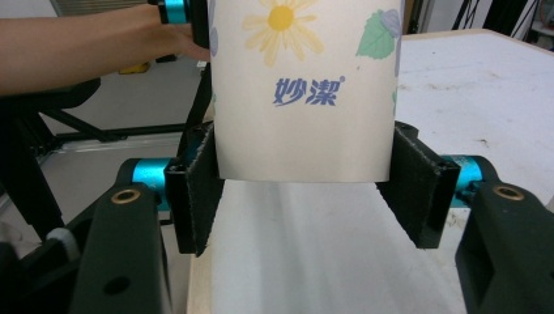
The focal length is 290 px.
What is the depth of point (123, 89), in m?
1.856
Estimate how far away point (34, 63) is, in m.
0.289
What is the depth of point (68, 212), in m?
1.033
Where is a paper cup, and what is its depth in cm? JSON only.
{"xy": [306, 52], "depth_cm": 7.6}
